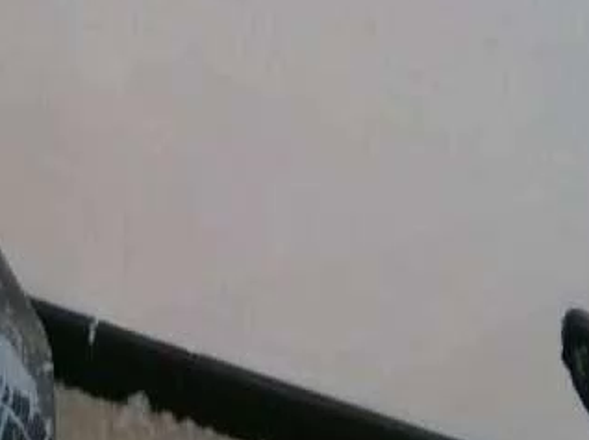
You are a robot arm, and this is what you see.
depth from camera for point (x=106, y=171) 40.9 centimeters or so.
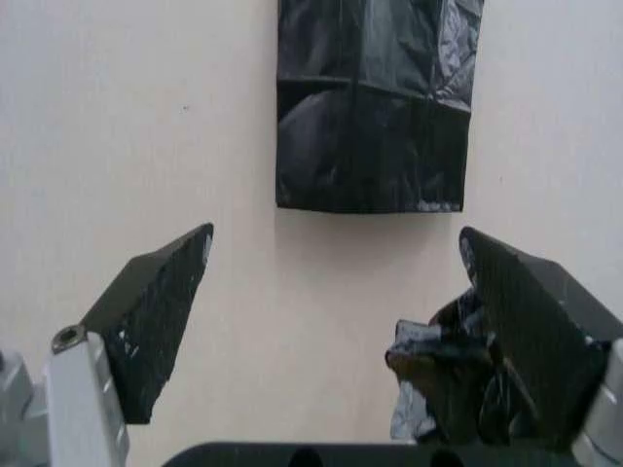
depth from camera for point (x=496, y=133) 49.9 centimeters or so.
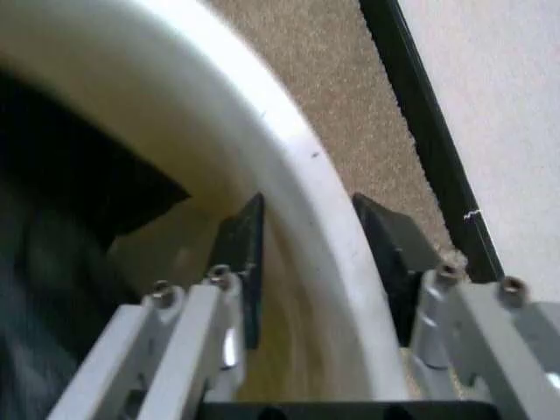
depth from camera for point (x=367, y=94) 36.5 centimeters or so.
